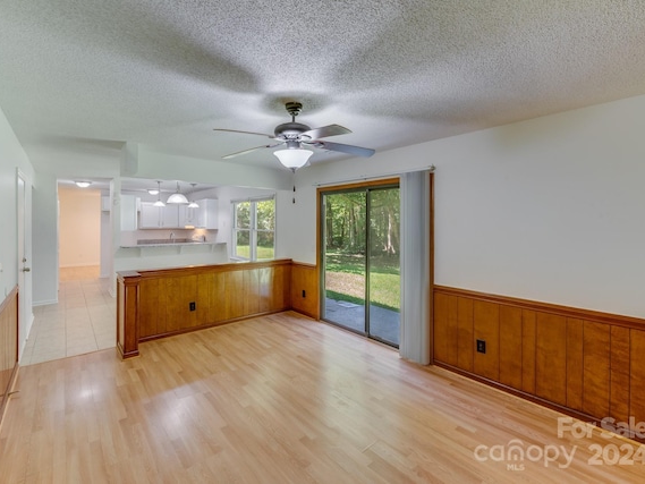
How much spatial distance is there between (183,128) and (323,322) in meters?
3.25

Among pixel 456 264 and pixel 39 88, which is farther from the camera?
pixel 456 264

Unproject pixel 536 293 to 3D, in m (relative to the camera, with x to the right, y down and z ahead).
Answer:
(1.85, 0.44, 2.81)

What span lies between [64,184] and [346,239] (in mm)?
7625

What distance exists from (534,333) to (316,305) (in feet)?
9.43

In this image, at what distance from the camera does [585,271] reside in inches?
101

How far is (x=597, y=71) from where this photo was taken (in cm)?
195

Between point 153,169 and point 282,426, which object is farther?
point 153,169

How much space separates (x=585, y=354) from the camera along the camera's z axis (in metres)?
2.53

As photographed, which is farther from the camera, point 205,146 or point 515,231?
point 205,146

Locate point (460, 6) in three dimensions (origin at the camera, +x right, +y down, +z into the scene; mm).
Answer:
(591, -1012, 1378)

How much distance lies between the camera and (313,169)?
16.4 ft

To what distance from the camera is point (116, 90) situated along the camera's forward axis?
2.14 m

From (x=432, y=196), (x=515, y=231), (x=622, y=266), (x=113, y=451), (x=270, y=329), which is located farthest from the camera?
(x=270, y=329)

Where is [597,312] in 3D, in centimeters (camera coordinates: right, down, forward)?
(210, 54, 248)

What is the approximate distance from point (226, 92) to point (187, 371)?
2645mm

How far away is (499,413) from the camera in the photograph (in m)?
2.61

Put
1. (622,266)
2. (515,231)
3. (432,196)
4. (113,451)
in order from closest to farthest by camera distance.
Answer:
1. (113,451)
2. (622,266)
3. (515,231)
4. (432,196)

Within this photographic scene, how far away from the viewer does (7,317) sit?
8.56 ft

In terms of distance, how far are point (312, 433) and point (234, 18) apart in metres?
2.56

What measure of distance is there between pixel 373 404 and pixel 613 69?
2810 millimetres

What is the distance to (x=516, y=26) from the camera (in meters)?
1.52

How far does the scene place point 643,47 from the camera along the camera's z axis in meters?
1.70
